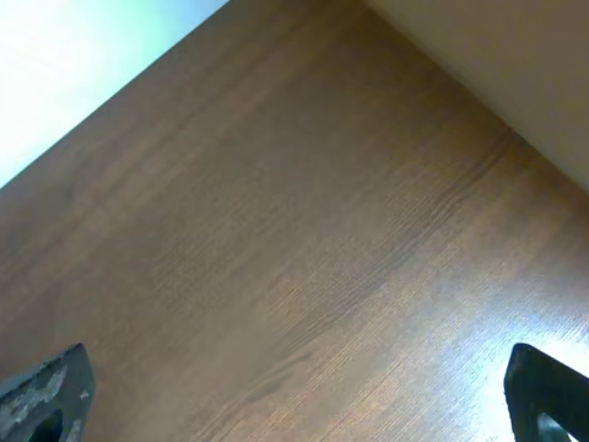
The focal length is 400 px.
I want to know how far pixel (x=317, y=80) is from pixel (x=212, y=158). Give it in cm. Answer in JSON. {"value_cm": 17.3}
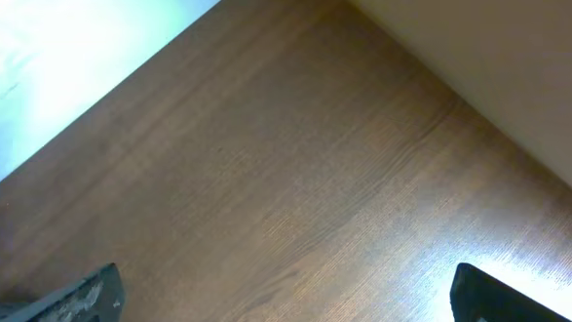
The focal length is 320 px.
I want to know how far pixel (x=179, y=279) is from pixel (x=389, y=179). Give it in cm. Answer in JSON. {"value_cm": 34.2}
